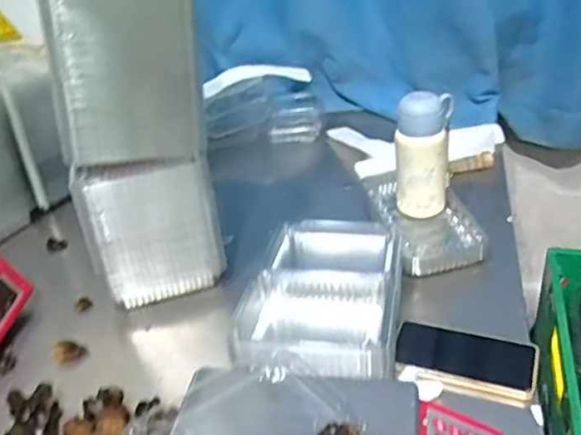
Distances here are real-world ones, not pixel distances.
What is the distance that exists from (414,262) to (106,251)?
0.419m

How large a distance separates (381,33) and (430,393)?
2.778ft

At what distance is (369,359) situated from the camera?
0.589 metres

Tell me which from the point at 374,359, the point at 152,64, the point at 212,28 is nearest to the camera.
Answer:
the point at 374,359

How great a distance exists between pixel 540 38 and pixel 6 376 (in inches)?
44.58

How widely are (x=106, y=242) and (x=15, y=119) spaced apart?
15.13 inches

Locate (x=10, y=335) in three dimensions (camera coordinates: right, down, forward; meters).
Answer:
(-0.383, 0.162, 0.827)

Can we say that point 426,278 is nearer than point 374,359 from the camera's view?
No

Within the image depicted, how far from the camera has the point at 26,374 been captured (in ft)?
2.511

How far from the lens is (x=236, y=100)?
126.8 centimetres

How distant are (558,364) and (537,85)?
72.6 cm

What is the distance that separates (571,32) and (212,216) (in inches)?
34.67

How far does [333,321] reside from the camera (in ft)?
2.358

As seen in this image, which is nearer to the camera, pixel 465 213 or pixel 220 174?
pixel 465 213

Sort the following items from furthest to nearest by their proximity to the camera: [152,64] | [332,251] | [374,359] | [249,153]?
1. [249,153]
2. [332,251]
3. [152,64]
4. [374,359]

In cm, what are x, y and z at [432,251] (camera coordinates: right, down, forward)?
(20.4, 5.0, 84.8)

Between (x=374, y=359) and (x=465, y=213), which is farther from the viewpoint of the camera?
(x=465, y=213)

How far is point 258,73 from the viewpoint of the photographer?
132.2 centimetres

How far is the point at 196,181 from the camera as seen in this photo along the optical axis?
797 millimetres

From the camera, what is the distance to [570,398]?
65.1cm

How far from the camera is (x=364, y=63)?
132.6cm

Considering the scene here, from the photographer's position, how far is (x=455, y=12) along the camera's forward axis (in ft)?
3.778

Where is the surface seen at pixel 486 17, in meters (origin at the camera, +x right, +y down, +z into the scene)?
(0.382, -0.391, 1.147)
